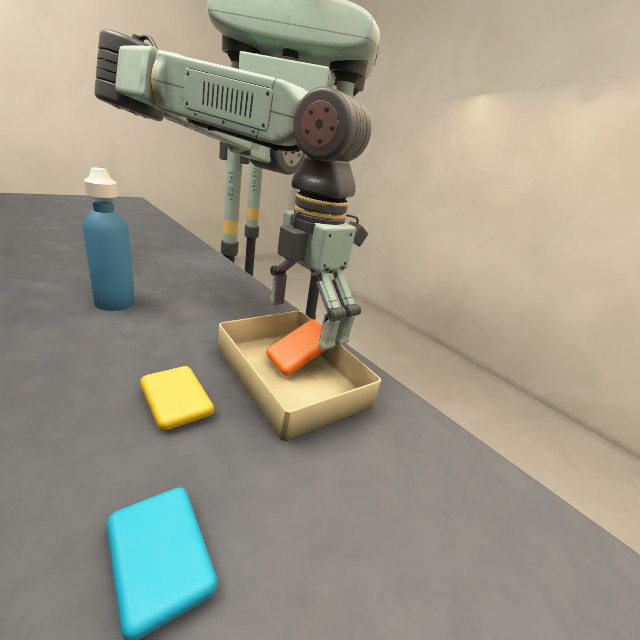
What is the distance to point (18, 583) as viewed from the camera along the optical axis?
0.768 ft

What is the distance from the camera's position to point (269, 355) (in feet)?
1.60

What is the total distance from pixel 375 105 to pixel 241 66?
187.5 centimetres

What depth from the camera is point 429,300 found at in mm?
2295

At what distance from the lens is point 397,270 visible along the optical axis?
2445 mm

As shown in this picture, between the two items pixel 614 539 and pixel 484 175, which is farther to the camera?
pixel 484 175

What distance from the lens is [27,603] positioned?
226mm

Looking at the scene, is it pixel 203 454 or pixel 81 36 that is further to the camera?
pixel 81 36

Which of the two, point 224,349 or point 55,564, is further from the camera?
point 224,349

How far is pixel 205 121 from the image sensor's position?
42.2 centimetres

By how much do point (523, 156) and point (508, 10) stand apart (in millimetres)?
684

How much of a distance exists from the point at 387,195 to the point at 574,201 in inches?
43.49

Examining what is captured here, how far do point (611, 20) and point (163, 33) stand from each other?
2280 millimetres

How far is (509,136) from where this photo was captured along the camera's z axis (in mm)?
1763

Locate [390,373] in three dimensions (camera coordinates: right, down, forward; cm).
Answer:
(38.7, 29.4, 189.9)

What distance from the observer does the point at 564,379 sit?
1780mm

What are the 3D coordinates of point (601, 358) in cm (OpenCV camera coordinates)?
(133.8, 18.3, 164.5)

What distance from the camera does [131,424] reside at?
36.6 cm

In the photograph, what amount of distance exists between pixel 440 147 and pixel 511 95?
16.32 inches

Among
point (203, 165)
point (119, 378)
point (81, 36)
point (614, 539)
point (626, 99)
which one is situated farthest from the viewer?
point (203, 165)

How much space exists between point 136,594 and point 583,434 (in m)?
2.08

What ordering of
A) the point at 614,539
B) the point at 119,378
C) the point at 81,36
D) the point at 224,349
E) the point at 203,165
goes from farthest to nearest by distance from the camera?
1. the point at 203,165
2. the point at 81,36
3. the point at 224,349
4. the point at 119,378
5. the point at 614,539

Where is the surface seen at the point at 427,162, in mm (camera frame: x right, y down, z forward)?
(660, -967, 2124)
